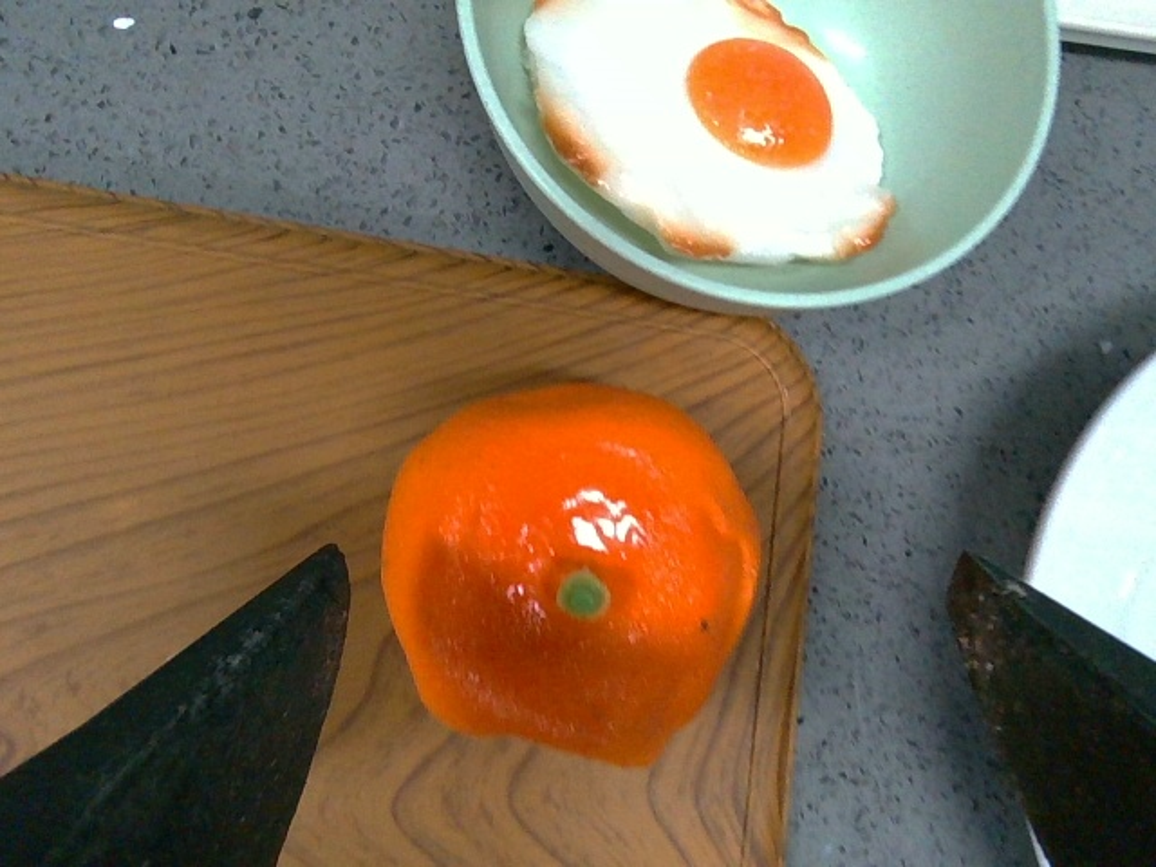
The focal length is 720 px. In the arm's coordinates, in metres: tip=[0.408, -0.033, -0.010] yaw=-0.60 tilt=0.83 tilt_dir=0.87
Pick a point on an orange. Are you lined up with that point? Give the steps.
Orange: pixel (571, 546)
Where the gripper would land if lowered vertically: (624, 588)
Offset right in the image ≈ -0.009 m
Offset up in the image ≈ 0.007 m
Image right, in the arm's axes = (cos(yaw), sin(yaw)) = (cos(-0.60), sin(-0.60)) = (0.825, -0.565)
Image up, in the arm's axes = (-sin(yaw), cos(yaw)) = (0.565, 0.825)
Move = offset right × image right + offset up × image up = -0.009 × (0.825, -0.565) + 0.007 × (0.565, 0.825) = (-0.003, 0.011) m
New position = tip + move = (0.408, -0.033) + (-0.003, 0.011) = (0.405, -0.022) m
Distance to move = √((-0.003)² + 0.011²) = 0.011 m
Lined up (within 0.02 m)? 0.011 < 0.02, so yes
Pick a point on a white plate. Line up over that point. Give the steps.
White plate: pixel (1093, 550)
Where the gripper would land if lowered vertically: (624, 588)
Offset right in the image ≈ 0.128 m
Offset up in the image ≈ 0.017 m
Image right, in the arm's axes = (cos(yaw), sin(yaw)) = (cos(-0.60), sin(-0.60)) = (0.825, -0.565)
Image up, in the arm's axes = (-sin(yaw), cos(yaw)) = (0.565, 0.825)
Move = offset right × image right + offset up × image up = 0.128 × (0.825, -0.565) + 0.017 × (0.565, 0.825) = (0.115, -0.058) m
New position = tip + move = (0.408, -0.033) + (0.115, -0.058) = (0.523, -0.091) m
Distance to move = √(0.115² + (-0.058)²) = 0.129 m
Lined up to begin with (within 0.02 m)? 0.129 ≥ 0.02, so no
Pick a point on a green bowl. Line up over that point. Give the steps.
Green bowl: pixel (958, 80)
Where the gripper would land if lowered vertically: (624, 588)
Offset right in the image ≈ 0.091 m
Offset up in the image ≈ 0.133 m
Image right, in the arm's axes = (cos(yaw), sin(yaw)) = (cos(-0.60), sin(-0.60)) = (0.825, -0.565)
Image up, in the arm's axes = (-sin(yaw), cos(yaw)) = (0.565, 0.825)
Move = offset right × image right + offset up × image up = 0.091 × (0.825, -0.565) + 0.133 × (0.565, 0.825) = (0.150, 0.058) m
New position = tip + move = (0.408, -0.033) + (0.150, 0.058) = (0.558, 0.025) m
Distance to move = √(0.150² + 0.058²) = 0.161 m
Lined up to begin with (within 0.02 m)? 0.161 ≥ 0.02, so no
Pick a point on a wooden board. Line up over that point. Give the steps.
Wooden board: pixel (223, 380)
Where the gripper would land if lowered vertically: (624, 588)
Offset right in the image ≈ -0.088 m
Offset up in the image ≈ 0.052 m
Image right, in the arm's axes = (cos(yaw), sin(yaw)) = (cos(-0.60), sin(-0.60)) = (0.825, -0.565)
Image up, in the arm's axes = (-sin(yaw), cos(yaw)) = (0.565, 0.825)
Move = offset right × image right + offset up × image up = -0.088 × (0.825, -0.565) + 0.052 × (0.565, 0.825) = (-0.043, 0.093) m
New position = tip + move = (0.408, -0.033) + (-0.043, 0.093) = (0.365, 0.060) m
Distance to move = √((-0.043)² + 0.093²) = 0.102 m
Lined up to begin with (within 0.02 m)? 0.102 ≥ 0.02, so no
